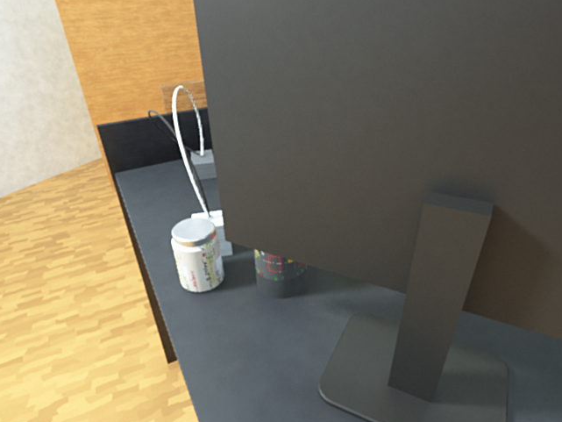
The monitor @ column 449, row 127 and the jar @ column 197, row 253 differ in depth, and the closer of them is the monitor.
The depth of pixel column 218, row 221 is twenty-nine inches.
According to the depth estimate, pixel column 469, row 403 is eighteen inches from the camera.
